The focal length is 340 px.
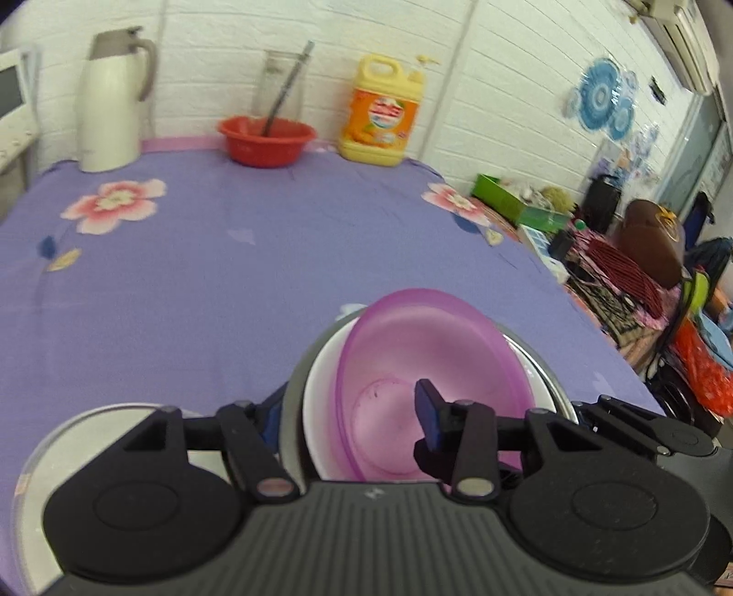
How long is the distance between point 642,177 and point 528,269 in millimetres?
1573

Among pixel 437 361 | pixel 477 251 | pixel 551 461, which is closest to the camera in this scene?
pixel 551 461

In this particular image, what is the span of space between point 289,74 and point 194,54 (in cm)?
22.8

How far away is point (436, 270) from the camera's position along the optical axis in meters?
0.43

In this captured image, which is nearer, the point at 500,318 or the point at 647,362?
the point at 500,318

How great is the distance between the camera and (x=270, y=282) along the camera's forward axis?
12.86 inches

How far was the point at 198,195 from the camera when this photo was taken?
41.7 centimetres

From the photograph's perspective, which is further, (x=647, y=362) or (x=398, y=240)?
(x=647, y=362)

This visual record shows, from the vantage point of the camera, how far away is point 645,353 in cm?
82.3

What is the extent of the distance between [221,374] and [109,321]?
0.12 metres

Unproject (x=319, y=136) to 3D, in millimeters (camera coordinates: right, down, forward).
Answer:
(-133, -381, 704)

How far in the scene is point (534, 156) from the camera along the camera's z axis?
999 millimetres

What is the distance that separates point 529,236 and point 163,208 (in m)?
0.77

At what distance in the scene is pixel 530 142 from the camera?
951 mm

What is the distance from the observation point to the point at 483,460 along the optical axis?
2.75 inches

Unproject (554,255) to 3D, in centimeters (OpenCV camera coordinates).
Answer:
(41.7, -11.7, 72.9)

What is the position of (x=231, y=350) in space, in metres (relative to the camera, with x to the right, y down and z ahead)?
(-0.118, 0.037, 0.255)

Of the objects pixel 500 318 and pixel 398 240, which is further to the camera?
pixel 398 240

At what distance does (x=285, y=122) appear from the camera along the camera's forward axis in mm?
533

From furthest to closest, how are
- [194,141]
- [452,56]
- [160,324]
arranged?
[452,56]
[194,141]
[160,324]

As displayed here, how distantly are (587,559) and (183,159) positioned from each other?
2.227 ft

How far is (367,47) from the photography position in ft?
1.93

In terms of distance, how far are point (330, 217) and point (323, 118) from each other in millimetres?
372
